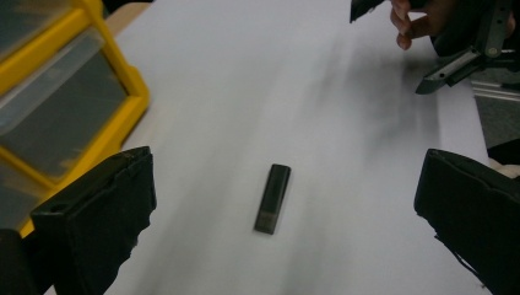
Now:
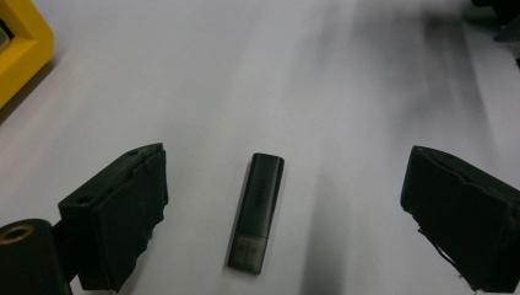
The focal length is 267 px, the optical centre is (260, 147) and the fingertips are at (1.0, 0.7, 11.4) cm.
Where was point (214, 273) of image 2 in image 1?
[246, 233]
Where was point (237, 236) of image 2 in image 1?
[260, 213]
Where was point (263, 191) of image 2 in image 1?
[276, 186]
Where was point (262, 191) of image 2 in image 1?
[276, 186]
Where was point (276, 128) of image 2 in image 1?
[288, 148]
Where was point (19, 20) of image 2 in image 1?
[133, 85]
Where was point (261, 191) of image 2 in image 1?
[275, 186]
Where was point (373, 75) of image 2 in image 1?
[360, 109]
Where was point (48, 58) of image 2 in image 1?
[145, 107]
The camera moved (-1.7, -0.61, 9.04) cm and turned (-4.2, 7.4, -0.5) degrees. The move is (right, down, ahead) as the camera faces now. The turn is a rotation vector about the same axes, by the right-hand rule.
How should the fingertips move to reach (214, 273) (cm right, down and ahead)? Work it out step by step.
Match in image 1: (246, 233)
Lens distortion: small
Without the rotation = (246, 233) rotated by (4.2, -7.4, 0.5) degrees = (211, 213)
Disparity in y = 213 - 273 = -60 px
Pixels from centre = 213 - 147 = 66 px
Depth = (focal length × move down - pixels from centre × move ahead) / disparity = (267 × (-0.61) - 66 × 9.04) / (-60) = (-162.87 - 596.64) / (-60) = -759.51 / (-60) = 12.7 cm
Right of the camera = (x - centre x) × depth / focal length = (214 - 260) × 12.7 / 267 = -2.2 cm
Down from the camera = (y - centre y) × depth / focal length = (273 - 147) × 12.7 / 267 = 6.0 cm
Offset = (right, down, depth) - fingertips = (-2.2, 6.0, 12.7) - (1.0, 0.7, 11.4) = (-3.2, 5.3, 1.3) cm
Would closing now pinch that exact spot? no
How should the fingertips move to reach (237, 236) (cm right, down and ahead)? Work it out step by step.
Match in image 1: (260, 213)
Lens distortion: small
Without the rotation = (260, 213) rotated by (4.2, -7.4, 0.5) degrees = (225, 193)
Disparity in y = 193 - 236 = -43 px
Pixels from centre = 193 - 147 = 46 px
Depth = (focal length × move down - pixels from centre × move ahead) / disparity = (267 × (-0.61) - 46 × 9.04) / (-43) = (-162.87 - 415.84) / (-43) = -578.71 / (-43) = 13.5 cm
Right of the camera = (x - centre x) × depth / focal length = (237 - 260) × 13.5 / 267 = -1.2 cm
Down from the camera = (y - centre y) × depth / focal length = (236 - 147) × 13.5 / 267 = 4.5 cm
Offset = (right, down, depth) - fingertips = (-1.2, 4.5, 13.5) - (1.0, 0.7, 11.4) = (-2.2, 3.8, 2.1) cm
Would closing now pinch that exact spot? no
